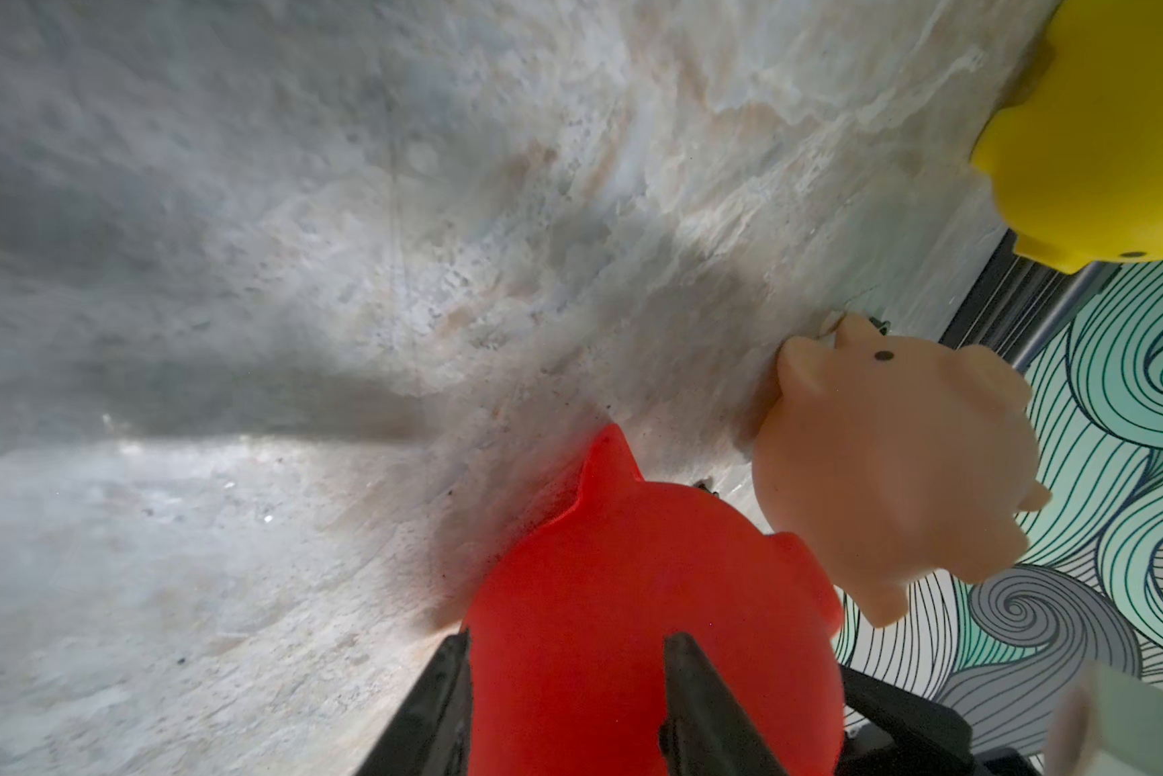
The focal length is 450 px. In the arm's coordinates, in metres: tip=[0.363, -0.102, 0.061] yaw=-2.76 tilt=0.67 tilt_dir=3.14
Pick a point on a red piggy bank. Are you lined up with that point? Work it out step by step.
Red piggy bank: pixel (649, 563)
Spot straight below the gripper: (456, 481)
Error right in the picture ≈ 0.030 m
Error up in the picture ≈ -0.006 m
Picture right, in the arm's axes = (cos(yaw), sin(yaw)) = (cos(-2.76), sin(-2.76)) = (-0.928, -0.372)
Picture up, in the arm's axes = (-sin(yaw), cos(yaw)) = (0.372, -0.928)
Move = error right * picture right + error up * picture up = 0.030 * (-0.928, -0.372) + (-0.006) * (0.372, -0.928) = (-0.030, -0.006) m
Goal = tip + move = (0.363, -0.102) + (-0.030, -0.006) = (0.333, -0.108) m
Distance to move = sqrt((-0.030)^2 + (-0.006)^2) = 0.031 m
Lined up (within 0.02 m)? 0.031 >= 0.02, so no
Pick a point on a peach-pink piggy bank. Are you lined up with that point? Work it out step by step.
Peach-pink piggy bank: pixel (895, 445)
Spot straight below the gripper: (456, 481)
Error right in the picture ≈ 0.158 m
Error up in the picture ≈ -0.033 m (measured in the arm's xy plane; from this camera angle, the point appears above the landing spot)
Picture right, in the arm's axes = (cos(yaw), sin(yaw)) = (cos(-2.76), sin(-2.76)) = (-0.928, -0.372)
Picture up, in the arm's axes = (-sin(yaw), cos(yaw)) = (0.372, -0.928)
Move = error right * picture right + error up * picture up = 0.158 * (-0.928, -0.372) + (-0.033) * (0.372, -0.928) = (-0.159, -0.028) m
Goal = tip + move = (0.363, -0.102) + (-0.159, -0.028) = (0.204, -0.130) m
Distance to move = sqrt((-0.159)^2 + (-0.028)^2) = 0.161 m
Lined up (within 0.02 m)? 0.161 >= 0.02, so no
